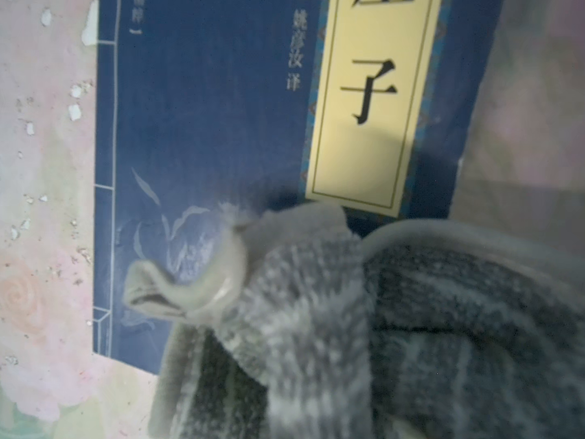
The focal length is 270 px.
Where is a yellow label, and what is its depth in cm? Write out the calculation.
Pixel: (382, 14)
Edges: (320, 74), (422, 94)
Size in the image = √((422 - 320)² + (94 - 74)²) = 104 px
True size ≈ 3.2 cm
Depth = focal length × true size / size in the image = 270 × 3.2 / 104 = 8.3 cm
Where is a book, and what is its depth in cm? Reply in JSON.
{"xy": [285, 89], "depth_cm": 9.1}
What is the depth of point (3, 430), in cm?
16.7
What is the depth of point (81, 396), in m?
0.145
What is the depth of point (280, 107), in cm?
9.3
